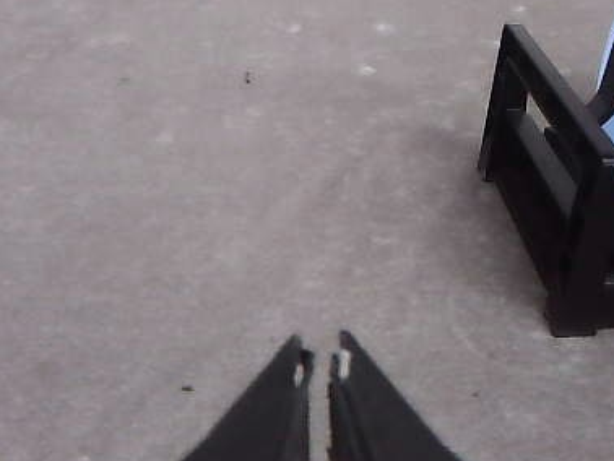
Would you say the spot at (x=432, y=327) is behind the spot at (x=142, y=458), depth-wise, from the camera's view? yes
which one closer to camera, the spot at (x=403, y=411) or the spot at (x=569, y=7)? spot at (x=403, y=411)
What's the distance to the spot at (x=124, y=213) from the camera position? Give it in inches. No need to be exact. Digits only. 13
